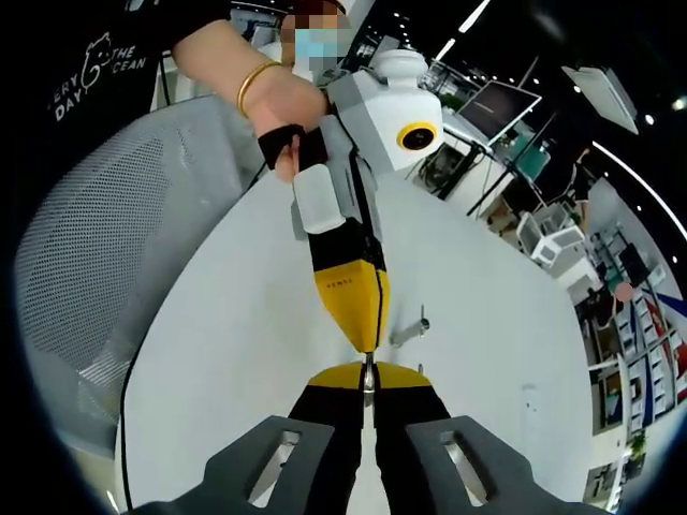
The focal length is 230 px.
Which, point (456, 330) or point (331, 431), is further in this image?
point (456, 330)

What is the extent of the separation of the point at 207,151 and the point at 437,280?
15.96 inches

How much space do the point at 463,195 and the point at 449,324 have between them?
6.393 ft

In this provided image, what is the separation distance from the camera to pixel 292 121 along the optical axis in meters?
0.13

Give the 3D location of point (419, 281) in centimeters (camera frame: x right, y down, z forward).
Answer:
(9.6, 3.1, 34.1)

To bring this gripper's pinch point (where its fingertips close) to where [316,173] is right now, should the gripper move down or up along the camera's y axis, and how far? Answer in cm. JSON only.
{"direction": "up", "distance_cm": 10.3}

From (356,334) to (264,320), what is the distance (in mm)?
154

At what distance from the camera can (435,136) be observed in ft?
0.44

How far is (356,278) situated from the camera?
0.338ft

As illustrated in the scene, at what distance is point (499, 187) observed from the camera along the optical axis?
1.73m

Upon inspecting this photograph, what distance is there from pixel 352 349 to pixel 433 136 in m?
0.22

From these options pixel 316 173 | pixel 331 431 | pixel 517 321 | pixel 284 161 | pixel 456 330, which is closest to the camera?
pixel 331 431

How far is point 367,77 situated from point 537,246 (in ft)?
6.90

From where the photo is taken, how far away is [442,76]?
3.07m

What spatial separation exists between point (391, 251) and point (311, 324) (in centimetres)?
17.7

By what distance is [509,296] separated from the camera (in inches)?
16.80

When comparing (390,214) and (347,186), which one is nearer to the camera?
(347,186)

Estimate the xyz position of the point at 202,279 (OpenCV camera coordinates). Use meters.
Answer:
(-0.177, 0.020, 0.216)

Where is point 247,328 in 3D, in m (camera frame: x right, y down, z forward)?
(-0.113, 0.069, 0.209)

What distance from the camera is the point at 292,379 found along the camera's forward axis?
198 mm

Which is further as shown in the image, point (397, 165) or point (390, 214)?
point (390, 214)

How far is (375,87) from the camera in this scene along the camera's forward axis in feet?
0.33

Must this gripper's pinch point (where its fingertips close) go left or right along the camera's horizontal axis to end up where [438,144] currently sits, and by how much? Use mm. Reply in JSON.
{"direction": "right", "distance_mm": 55}

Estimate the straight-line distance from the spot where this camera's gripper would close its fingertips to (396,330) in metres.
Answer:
0.16

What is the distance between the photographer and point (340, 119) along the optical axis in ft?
0.37

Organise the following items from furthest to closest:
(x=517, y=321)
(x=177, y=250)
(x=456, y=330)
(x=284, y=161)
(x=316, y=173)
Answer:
1. (x=517, y=321)
2. (x=456, y=330)
3. (x=177, y=250)
4. (x=284, y=161)
5. (x=316, y=173)

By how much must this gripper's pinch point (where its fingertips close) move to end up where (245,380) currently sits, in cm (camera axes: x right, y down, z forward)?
(-11.2, 5.2, 5.3)
